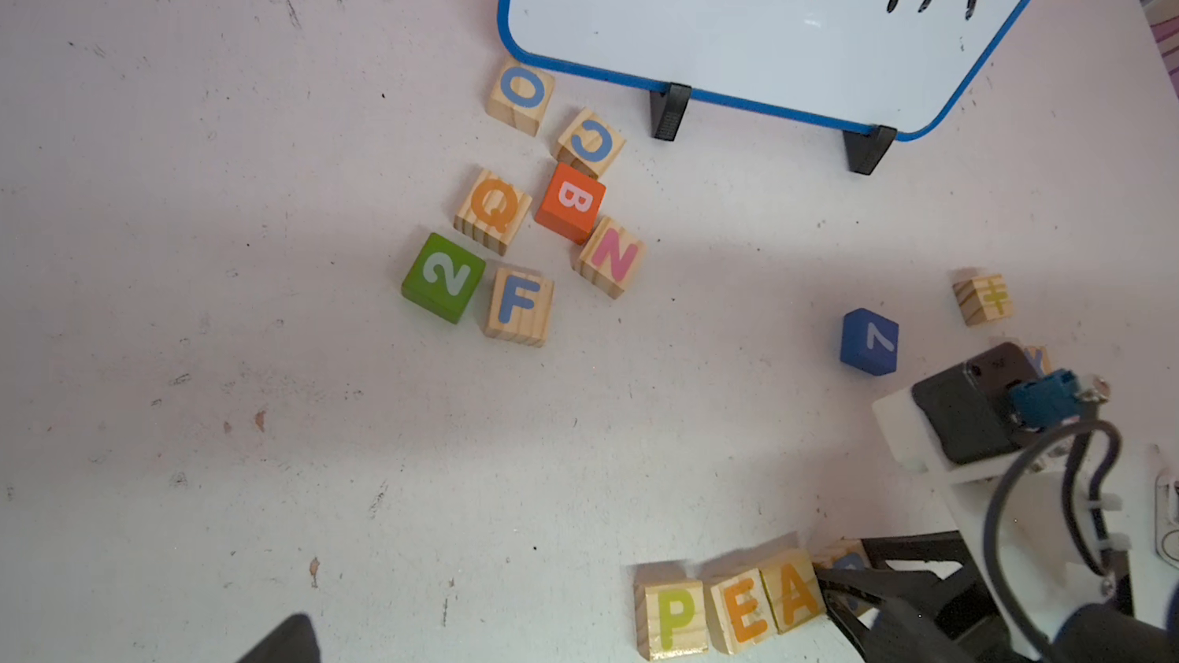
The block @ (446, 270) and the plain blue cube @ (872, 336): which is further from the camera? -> plain blue cube
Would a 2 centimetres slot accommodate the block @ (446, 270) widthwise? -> No
